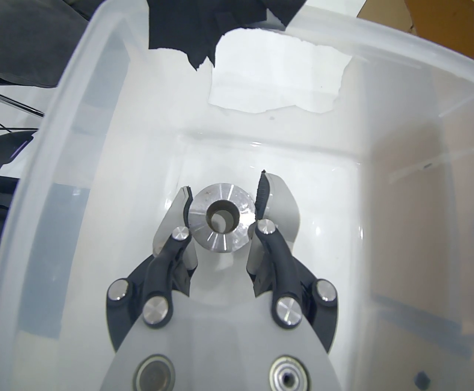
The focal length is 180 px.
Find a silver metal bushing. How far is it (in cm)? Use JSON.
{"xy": [207, 228], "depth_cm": 9.7}
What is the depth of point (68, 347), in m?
0.12
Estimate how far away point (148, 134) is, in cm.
13.1
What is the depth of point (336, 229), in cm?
14.8
